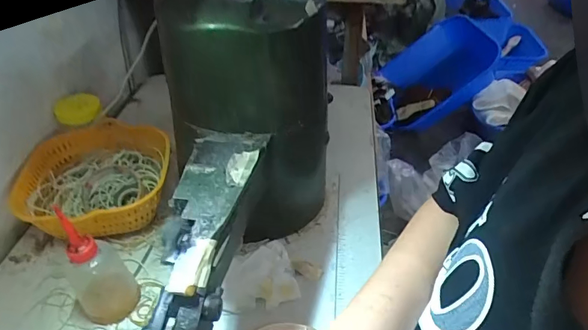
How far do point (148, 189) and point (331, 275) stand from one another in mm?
293

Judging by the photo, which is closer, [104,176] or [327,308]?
[327,308]

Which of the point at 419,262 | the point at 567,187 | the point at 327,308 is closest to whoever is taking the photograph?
the point at 567,187

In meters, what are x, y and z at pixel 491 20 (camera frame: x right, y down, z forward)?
(0.973, -0.711, 2.051)

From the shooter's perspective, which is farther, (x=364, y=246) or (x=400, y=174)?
(x=400, y=174)

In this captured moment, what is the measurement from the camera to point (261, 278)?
536 mm

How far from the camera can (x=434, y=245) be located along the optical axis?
14.37 inches

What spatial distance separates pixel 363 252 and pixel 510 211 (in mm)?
386

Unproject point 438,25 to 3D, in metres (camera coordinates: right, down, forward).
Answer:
(0.645, -0.622, 1.860)

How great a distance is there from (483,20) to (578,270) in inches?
84.64

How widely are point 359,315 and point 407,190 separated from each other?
1363 mm

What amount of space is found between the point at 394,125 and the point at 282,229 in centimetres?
127.4

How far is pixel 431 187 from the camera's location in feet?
5.543

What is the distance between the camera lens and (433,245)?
1.205 ft

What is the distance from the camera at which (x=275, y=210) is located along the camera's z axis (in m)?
0.647

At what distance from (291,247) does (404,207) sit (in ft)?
3.696

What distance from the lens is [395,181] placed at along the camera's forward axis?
62.78 inches

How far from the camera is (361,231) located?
0.630m

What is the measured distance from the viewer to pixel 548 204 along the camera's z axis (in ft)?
0.709

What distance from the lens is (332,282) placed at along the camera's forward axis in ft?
1.828

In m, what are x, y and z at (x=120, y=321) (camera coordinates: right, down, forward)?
(-0.211, 0.191, 0.510)

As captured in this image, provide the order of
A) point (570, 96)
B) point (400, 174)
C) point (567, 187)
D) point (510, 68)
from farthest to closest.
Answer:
point (510, 68) > point (400, 174) > point (570, 96) > point (567, 187)

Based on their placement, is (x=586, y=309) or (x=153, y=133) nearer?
(x=586, y=309)
